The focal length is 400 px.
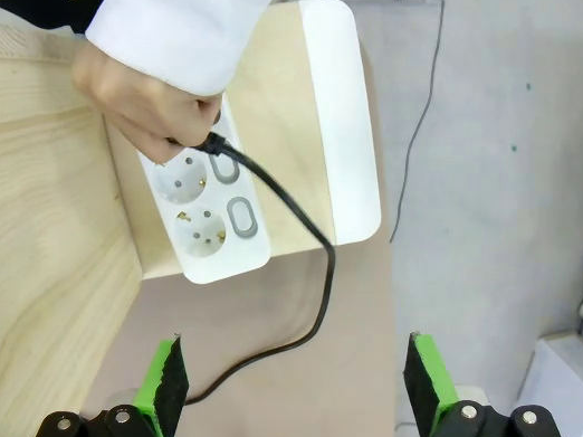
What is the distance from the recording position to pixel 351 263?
40.5cm

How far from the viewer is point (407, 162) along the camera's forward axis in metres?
1.32

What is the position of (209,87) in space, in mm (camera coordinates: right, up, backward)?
(-40, 64, -190)

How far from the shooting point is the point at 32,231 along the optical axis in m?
0.17

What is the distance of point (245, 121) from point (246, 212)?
73 mm

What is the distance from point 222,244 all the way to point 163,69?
14.6 centimetres

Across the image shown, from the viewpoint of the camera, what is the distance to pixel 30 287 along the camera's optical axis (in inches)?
6.32

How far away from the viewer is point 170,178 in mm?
273

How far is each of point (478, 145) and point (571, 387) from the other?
43.90 inches

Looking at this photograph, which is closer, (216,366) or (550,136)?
(216,366)

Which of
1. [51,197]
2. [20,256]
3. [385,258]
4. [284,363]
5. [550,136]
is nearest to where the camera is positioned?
[20,256]

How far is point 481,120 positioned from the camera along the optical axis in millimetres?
1294

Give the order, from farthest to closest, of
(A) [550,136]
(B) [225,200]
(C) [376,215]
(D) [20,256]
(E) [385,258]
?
(A) [550,136], (E) [385,258], (C) [376,215], (B) [225,200], (D) [20,256]

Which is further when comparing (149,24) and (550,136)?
(550,136)

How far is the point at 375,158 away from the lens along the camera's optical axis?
0.35 meters

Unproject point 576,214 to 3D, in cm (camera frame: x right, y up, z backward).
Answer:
(121.5, 3.2, -143.2)

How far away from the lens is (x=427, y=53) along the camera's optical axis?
121.5 centimetres

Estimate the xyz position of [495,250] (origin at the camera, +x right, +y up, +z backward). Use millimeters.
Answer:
(795, -120, -1444)

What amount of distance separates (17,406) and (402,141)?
1311 millimetres

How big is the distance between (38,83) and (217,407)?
0.40m

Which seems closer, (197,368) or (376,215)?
(376,215)

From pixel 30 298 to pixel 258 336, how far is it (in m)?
0.29

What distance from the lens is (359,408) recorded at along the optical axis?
46.4cm
